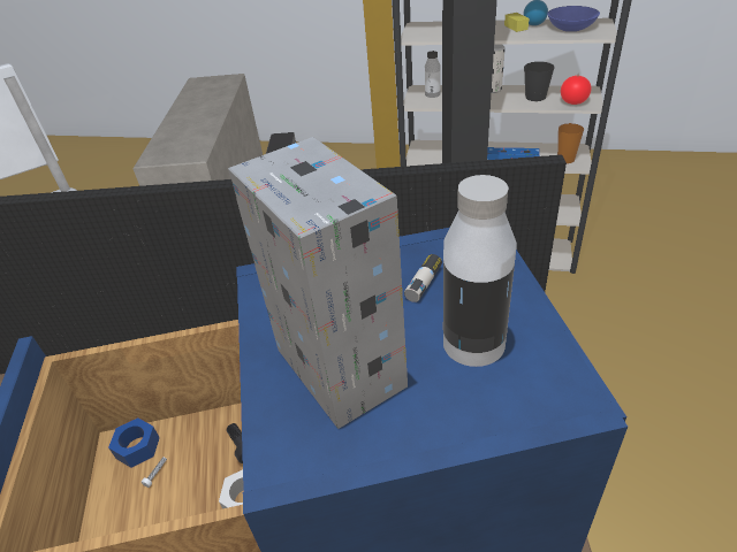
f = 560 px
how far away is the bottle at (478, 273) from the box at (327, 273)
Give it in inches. 4.2
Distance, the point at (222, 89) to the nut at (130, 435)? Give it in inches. 76.5
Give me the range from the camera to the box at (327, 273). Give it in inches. 11.9
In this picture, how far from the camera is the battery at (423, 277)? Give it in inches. 18.7
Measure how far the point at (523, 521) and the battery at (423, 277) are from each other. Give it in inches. 8.0
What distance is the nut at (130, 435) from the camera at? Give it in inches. 22.5
